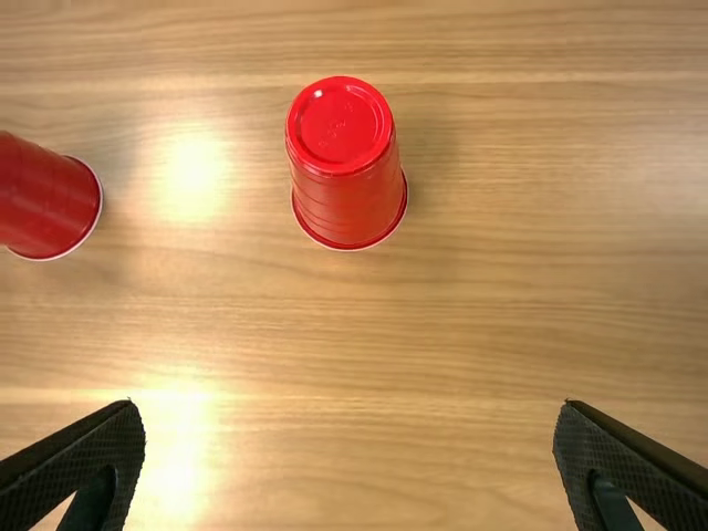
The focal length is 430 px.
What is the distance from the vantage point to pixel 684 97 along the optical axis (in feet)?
1.154

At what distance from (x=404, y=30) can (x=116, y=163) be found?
280mm

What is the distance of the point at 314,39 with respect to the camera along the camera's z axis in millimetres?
384

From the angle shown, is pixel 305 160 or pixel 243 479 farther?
pixel 243 479

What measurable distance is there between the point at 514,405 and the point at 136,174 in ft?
1.180

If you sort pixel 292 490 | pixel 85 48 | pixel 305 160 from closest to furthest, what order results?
pixel 305 160 → pixel 292 490 → pixel 85 48

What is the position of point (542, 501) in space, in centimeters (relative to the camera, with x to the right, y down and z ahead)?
(13.8, 16.6, 30.0)

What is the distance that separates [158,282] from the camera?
34.9cm

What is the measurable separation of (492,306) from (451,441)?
10.5 cm

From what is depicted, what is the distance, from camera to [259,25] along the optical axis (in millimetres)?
391

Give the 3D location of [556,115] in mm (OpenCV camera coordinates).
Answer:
(175, -127, 356)

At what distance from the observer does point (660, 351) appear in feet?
1.032

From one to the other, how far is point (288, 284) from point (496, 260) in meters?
0.164

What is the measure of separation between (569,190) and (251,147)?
10.40 inches

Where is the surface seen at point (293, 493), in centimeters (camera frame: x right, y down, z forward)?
(-3.9, 16.6, 31.1)

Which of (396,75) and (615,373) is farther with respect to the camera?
(396,75)

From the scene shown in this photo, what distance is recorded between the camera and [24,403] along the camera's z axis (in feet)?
1.102

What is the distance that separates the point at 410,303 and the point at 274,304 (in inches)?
4.19

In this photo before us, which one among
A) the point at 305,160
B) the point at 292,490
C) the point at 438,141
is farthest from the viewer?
the point at 438,141

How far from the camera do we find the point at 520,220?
0.340 metres

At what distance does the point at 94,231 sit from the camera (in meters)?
0.361

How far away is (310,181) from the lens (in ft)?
0.848

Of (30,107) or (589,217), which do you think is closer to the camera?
(589,217)
